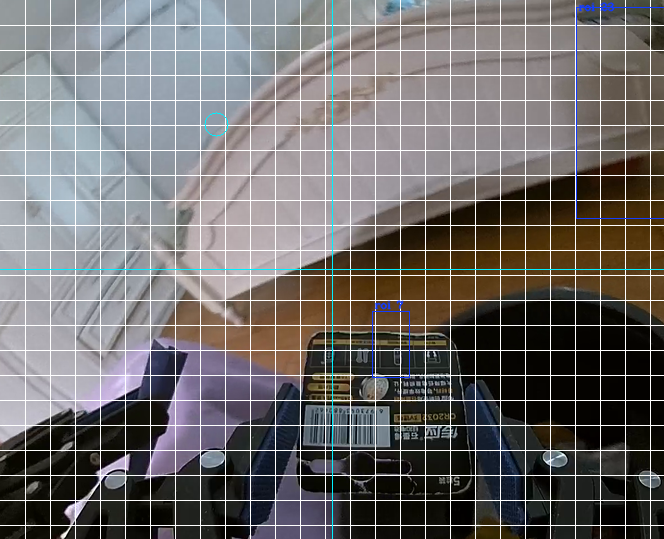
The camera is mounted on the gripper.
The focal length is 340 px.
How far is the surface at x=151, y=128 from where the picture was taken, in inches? 99.0 inches
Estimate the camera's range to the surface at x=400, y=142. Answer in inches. 33.5 inches
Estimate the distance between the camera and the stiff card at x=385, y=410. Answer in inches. 4.5 inches
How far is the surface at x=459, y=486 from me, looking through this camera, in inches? 3.6 inches
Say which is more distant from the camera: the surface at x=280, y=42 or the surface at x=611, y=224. the surface at x=280, y=42
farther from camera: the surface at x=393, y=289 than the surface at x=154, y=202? no
